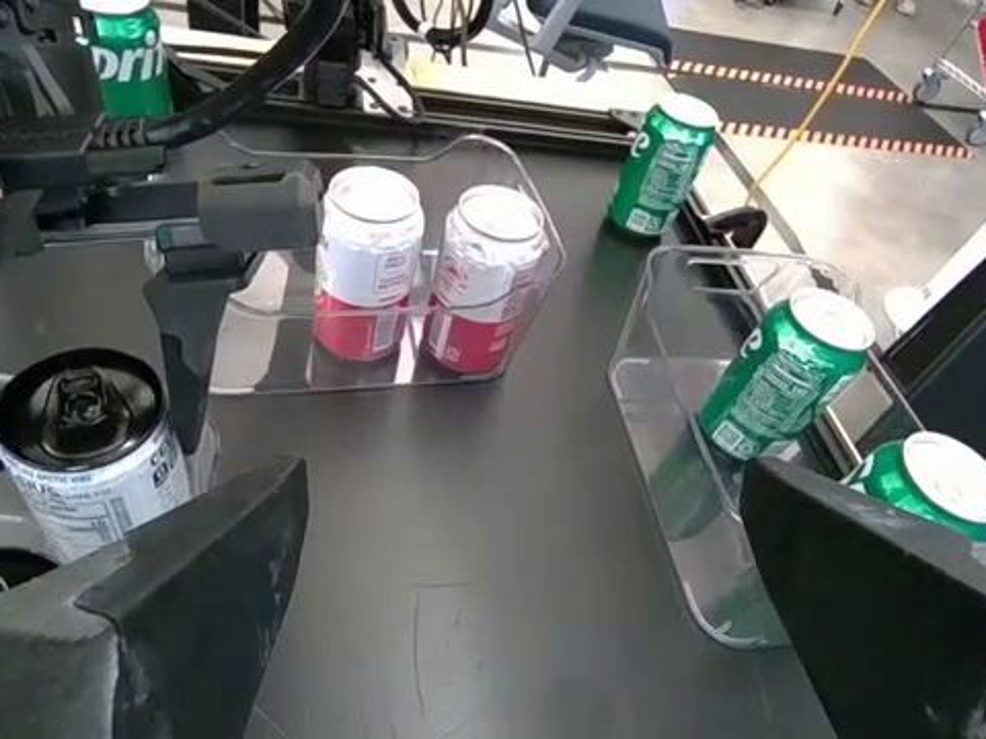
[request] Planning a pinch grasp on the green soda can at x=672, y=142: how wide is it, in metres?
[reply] 0.061
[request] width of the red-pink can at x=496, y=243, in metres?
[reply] 0.062
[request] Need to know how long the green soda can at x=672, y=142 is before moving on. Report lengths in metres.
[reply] 0.127
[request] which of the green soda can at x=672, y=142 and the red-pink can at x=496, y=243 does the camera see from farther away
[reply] green soda can
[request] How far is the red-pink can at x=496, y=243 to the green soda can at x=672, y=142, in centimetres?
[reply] 26.8
